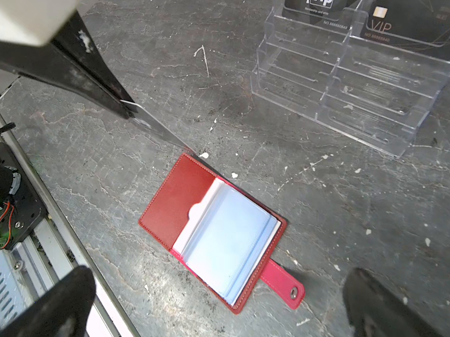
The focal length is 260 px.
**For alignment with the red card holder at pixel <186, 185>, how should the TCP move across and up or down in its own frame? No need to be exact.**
Left by 41 mm, then down by 121 mm.

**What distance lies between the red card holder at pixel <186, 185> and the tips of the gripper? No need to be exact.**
~244 mm.

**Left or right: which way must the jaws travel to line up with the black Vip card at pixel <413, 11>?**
Right.

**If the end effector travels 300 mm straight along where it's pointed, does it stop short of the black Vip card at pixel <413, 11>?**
No.

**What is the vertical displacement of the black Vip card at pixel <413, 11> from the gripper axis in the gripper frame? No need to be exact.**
Up by 72 mm.

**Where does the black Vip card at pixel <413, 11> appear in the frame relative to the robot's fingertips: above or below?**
Above.

